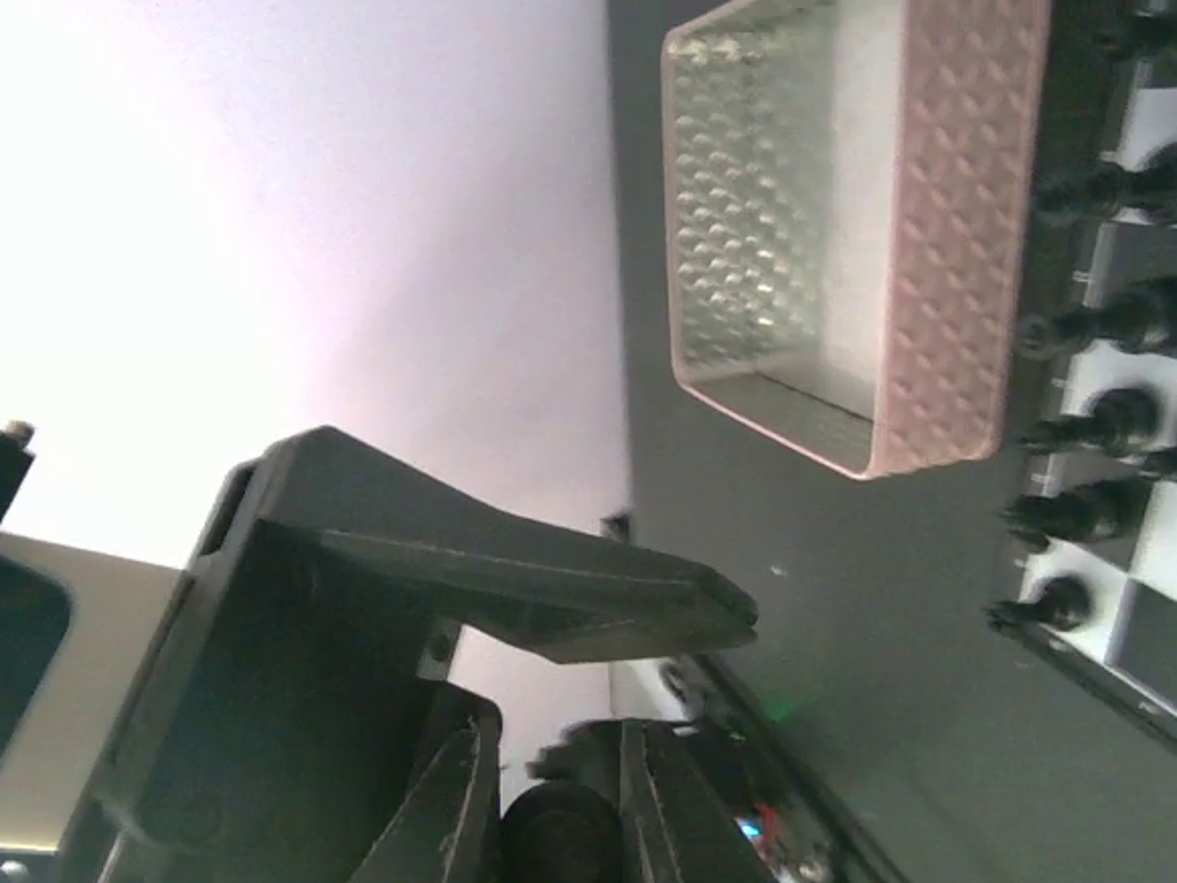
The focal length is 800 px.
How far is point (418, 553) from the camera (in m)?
0.121
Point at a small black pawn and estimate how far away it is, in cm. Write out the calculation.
Pixel: (1119, 424)
Opposite edges: (1040, 422), (1159, 422)
Size in pixels = 1159 - 1040 = 119 px
Actual size: about 3.1 cm
Distance = focal length * actual size / size in pixels = 800 * 3.1 / 119 = 20.8 cm
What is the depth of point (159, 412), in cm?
65.8
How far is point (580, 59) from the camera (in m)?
0.636
